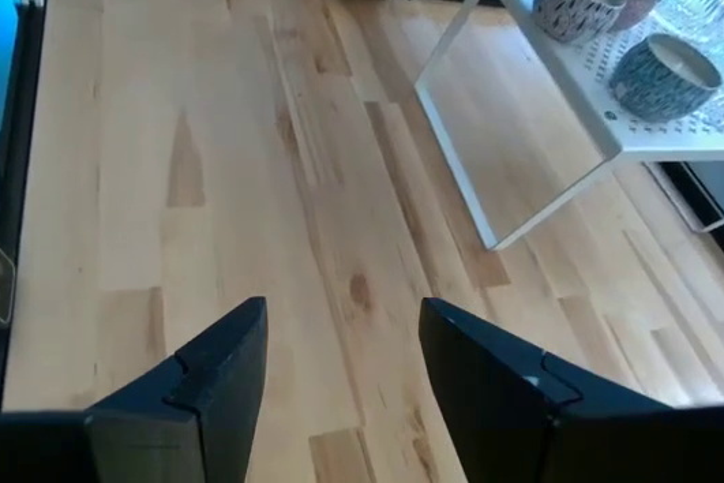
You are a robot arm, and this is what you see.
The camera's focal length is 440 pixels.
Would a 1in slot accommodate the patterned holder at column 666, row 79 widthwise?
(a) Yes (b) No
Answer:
(b) No
